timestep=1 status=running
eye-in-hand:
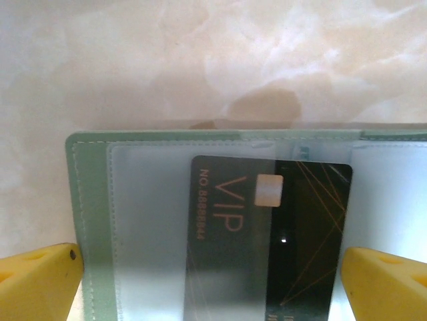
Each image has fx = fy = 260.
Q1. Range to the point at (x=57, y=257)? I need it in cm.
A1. 8.1 centimeters or so.

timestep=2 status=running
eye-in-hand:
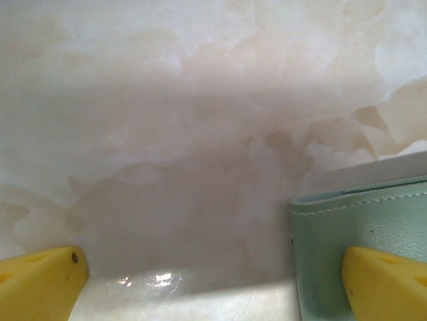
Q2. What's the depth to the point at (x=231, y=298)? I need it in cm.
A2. 10.2 centimeters.

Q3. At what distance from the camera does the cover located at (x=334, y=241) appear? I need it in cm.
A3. Its depth is about 9.1 centimeters.

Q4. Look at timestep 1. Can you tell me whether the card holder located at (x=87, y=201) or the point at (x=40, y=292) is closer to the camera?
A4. The point at (x=40, y=292) is in front.

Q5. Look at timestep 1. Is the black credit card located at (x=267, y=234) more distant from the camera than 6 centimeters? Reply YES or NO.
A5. YES

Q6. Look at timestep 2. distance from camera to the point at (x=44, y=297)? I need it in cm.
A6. Depth: 7.5 centimeters.

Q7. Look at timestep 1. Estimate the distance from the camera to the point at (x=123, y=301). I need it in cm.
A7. 10.1 centimeters from the camera.

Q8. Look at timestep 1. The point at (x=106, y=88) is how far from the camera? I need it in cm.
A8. About 9.0 centimeters.

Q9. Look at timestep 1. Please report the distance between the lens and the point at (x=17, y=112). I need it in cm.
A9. About 9.1 centimeters from the camera.

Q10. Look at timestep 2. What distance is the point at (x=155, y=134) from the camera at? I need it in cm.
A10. 9.0 centimeters from the camera.

